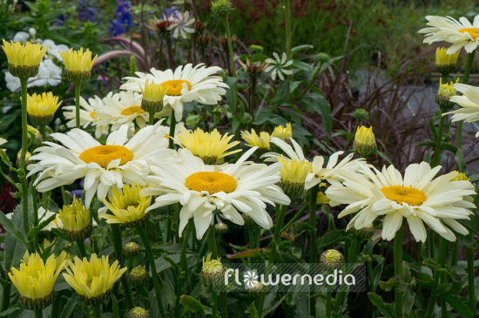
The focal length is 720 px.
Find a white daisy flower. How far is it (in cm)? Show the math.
Pixel: (99, 159)
Edge pixels: (30, 170), (172, 151)
Span in pixels = √((172 − 30)² + (170 − 151)²) = 143 px
True span ≈ 10.5 cm
Distance = focal length × true span / span in pixels = 720 × 10.5 / 143 = 52.9 cm
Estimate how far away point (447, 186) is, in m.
0.52
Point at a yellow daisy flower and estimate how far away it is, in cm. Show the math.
Pixel: (93, 278)
Edge pixels: (65, 280), (125, 271)
Span in pixels = √((125 − 65)² + (280 − 271)²) = 61 px
True span ≈ 4.1 cm
Distance = focal length × true span / span in pixels = 720 × 4.1 / 61 = 48.4 cm
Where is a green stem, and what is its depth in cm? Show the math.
Pixel: (22, 158)
Edge pixels: (23, 79), (30, 252)
Span in pixels = √((30 − 23)² + (252 − 79)²) = 173 px
True span ≈ 12.9 cm
Distance = focal length × true span / span in pixels = 720 × 12.9 / 173 = 53.7 cm
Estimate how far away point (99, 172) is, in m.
0.51
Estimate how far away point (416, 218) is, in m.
0.50
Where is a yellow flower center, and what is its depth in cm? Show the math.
Pixel: (106, 155)
Edge pixels: (79, 156), (132, 153)
Span in pixels = √((132 − 79)² + (156 − 153)²) = 53 px
True span ≈ 3.9 cm
Distance = focal length × true span / span in pixels = 720 × 3.9 / 53 = 53.0 cm
